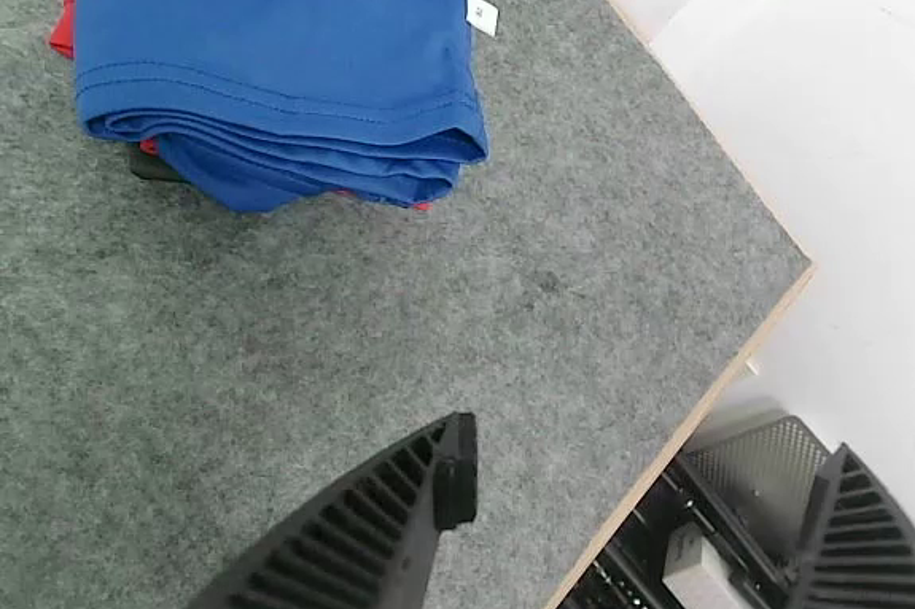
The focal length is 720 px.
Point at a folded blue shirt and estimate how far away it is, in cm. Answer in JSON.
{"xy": [272, 42], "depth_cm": 26.9}
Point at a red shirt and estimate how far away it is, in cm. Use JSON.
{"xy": [64, 18], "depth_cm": 27.2}
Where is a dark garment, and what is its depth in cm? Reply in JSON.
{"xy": [151, 167], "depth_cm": 28.2}
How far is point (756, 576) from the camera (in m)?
1.05
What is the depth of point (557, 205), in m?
0.39
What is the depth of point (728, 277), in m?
0.44
